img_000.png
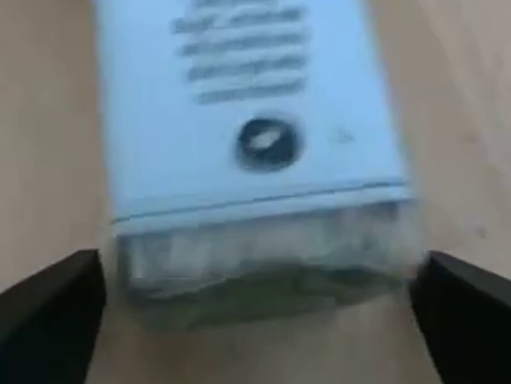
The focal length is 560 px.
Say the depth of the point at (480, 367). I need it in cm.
about 8.9 cm
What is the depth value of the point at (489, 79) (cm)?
about 12.2 cm
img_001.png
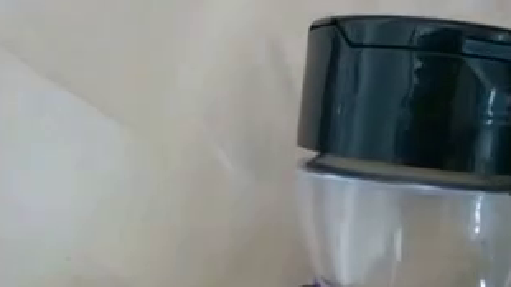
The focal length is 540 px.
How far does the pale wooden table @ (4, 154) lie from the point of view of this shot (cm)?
about 16.7 cm
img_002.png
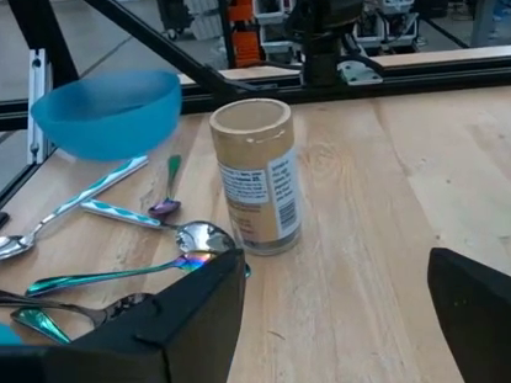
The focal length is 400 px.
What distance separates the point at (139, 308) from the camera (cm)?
about 7.3 cm
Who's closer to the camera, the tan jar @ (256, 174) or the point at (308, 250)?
the tan jar @ (256, 174)
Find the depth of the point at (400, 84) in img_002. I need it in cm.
about 54.3 cm
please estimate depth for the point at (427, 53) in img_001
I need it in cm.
about 7.3 cm
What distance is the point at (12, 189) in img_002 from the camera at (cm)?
about 46.3 cm
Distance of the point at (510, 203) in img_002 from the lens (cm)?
about 32.8 cm
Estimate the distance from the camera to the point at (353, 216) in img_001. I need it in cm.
about 7.8 cm
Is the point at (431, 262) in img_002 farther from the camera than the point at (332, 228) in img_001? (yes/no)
yes
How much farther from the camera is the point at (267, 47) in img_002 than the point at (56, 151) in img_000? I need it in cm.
201.5 cm
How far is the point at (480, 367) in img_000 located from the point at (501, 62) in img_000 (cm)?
about 6.7 cm
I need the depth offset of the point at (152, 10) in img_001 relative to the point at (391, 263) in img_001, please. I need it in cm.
about 8.1 cm
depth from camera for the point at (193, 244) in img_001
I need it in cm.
about 15.3 cm
